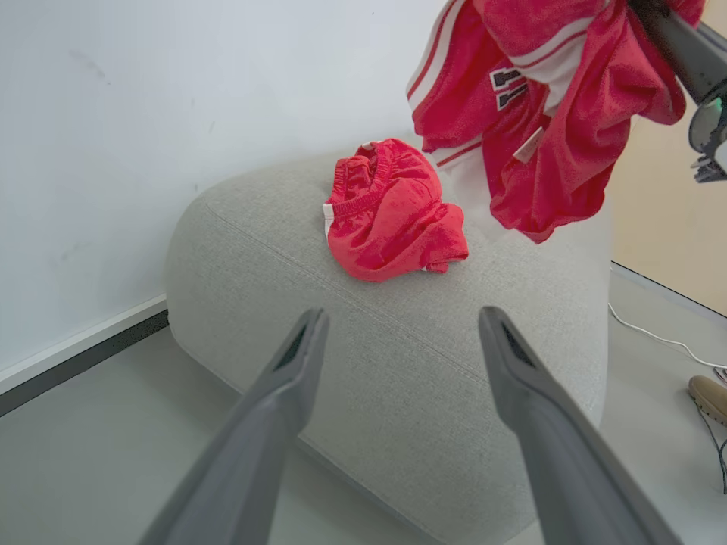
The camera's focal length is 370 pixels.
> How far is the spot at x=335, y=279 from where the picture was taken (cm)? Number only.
39.3
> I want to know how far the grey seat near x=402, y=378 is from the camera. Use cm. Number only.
35.4
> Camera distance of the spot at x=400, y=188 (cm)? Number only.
41.2
